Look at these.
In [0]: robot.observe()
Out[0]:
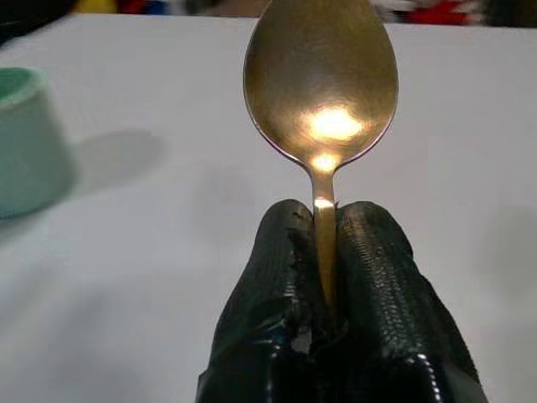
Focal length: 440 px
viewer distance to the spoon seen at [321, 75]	5 inches
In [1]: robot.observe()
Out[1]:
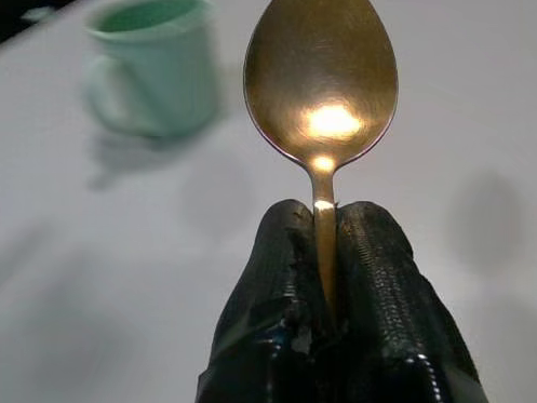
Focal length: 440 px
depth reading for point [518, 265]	8 inches
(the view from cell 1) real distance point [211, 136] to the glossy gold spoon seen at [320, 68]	8 inches
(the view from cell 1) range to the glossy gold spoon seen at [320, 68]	5 inches
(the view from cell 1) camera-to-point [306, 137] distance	5 inches
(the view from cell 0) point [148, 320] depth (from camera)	9 inches
